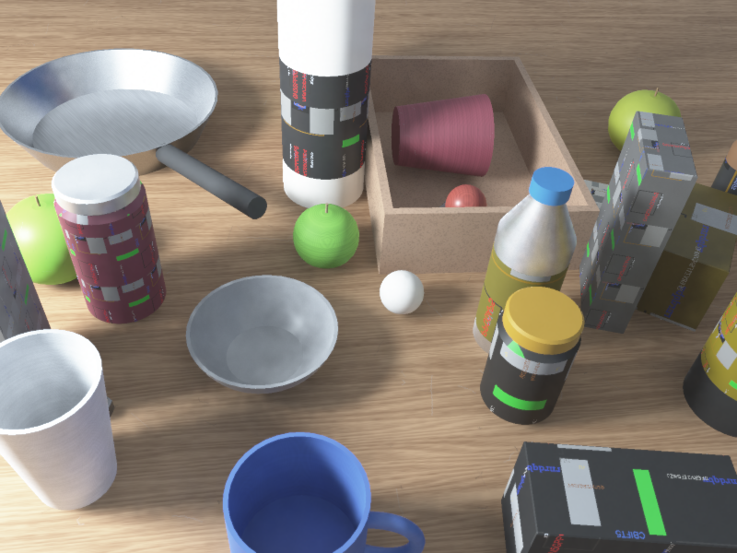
Q1. is the jar located at (531, 355) further away than 30 inches from cam
A1. No.

Q2. Distance of the surface at (731, 158) from the lens? Round it. Don't use digits.
A2. Twenty-seven inches.

Q3. What is the true 3D distance from the surface at (351, 125) to the jar located at (531, 355)? Round it. Don't use digits.
A3. Twelve inches.

Q4. How far is the mug located at (306, 500) from me, looking through this camera? Round it. Don't use digits.
A4. Nineteen inches.

